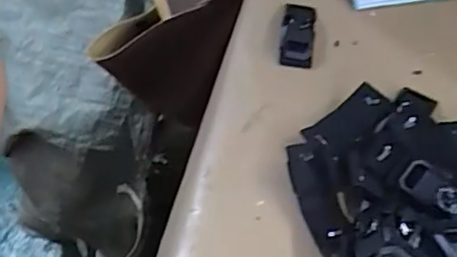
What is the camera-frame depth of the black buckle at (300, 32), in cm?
45.2
